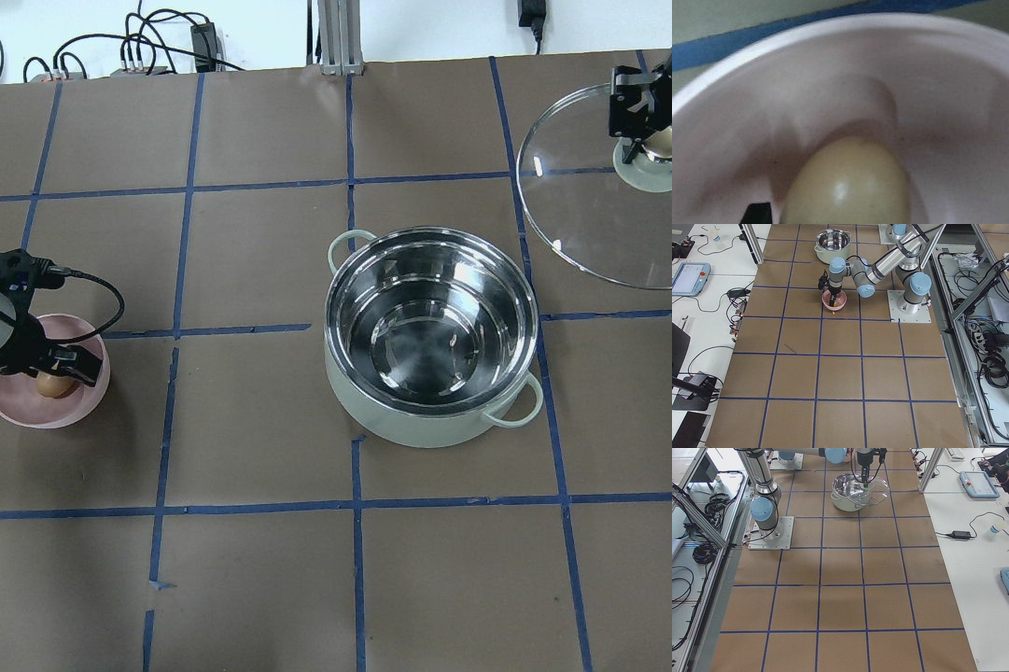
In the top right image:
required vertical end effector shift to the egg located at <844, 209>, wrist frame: Up: 12 mm.
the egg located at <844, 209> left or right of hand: Left.
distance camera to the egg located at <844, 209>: 139 mm.
